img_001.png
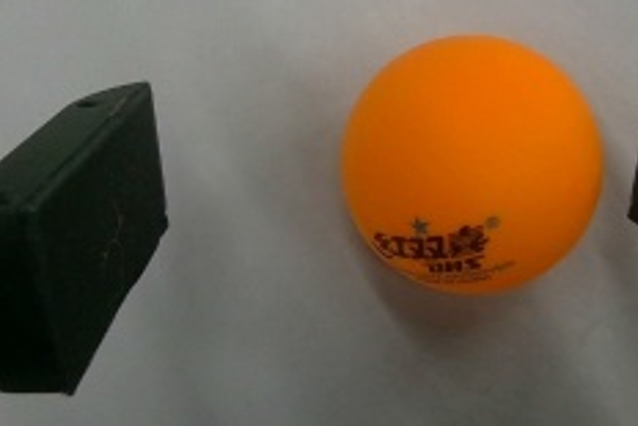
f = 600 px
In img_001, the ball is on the right.
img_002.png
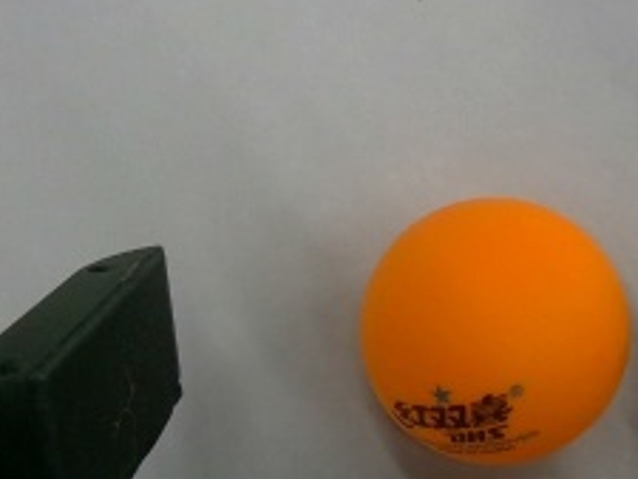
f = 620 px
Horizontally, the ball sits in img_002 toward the right.
